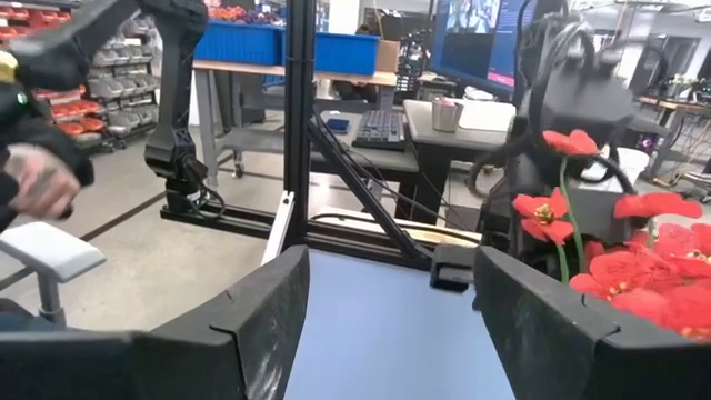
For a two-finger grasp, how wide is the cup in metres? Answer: About 0.073m
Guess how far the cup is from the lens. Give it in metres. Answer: About 0.961m
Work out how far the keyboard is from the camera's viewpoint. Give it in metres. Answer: About 1.168m
